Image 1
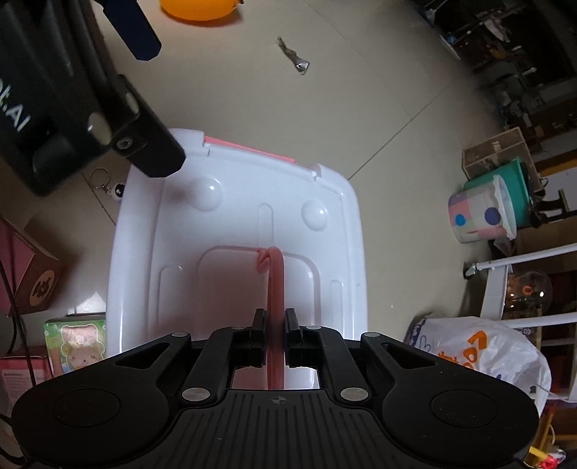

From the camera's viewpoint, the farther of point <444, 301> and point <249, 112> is point <444, 301>.
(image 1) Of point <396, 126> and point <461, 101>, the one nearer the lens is point <396, 126>.
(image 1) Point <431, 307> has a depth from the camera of 0.358 meters.
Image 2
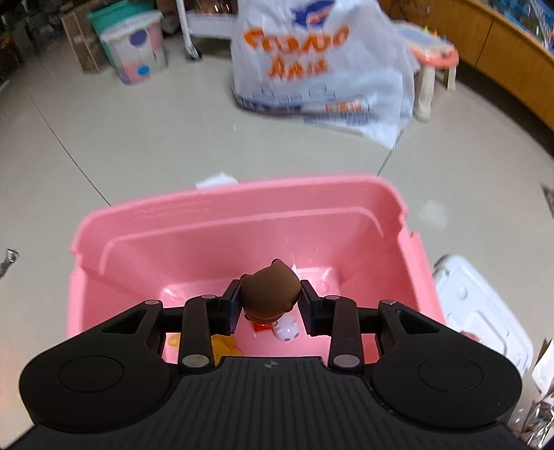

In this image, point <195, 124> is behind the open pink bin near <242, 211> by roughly 0.260 meters.
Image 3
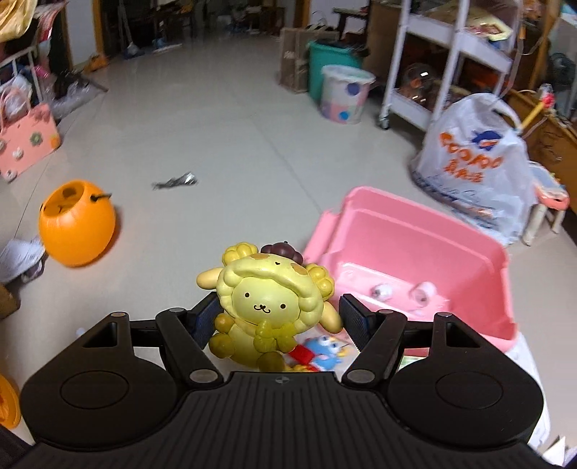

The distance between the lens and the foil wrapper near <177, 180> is 0.589 meters.
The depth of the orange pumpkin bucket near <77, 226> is 0.359 meters.
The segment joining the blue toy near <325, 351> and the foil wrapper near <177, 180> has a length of 0.491 meters.
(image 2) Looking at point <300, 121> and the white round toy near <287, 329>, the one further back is point <300, 121>.
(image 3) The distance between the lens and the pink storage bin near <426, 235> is 0.363 meters.
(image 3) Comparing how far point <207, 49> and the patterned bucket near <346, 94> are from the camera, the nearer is the patterned bucket near <346, 94>.
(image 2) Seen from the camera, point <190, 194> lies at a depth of 0.183 meters.
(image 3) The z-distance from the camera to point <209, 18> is 3.544 meters.
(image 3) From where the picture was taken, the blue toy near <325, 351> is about 0.322 meters away.
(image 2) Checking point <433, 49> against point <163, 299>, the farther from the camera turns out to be point <433, 49>.
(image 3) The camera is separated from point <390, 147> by 0.788 meters.
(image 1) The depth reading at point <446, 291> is 0.390 meters.
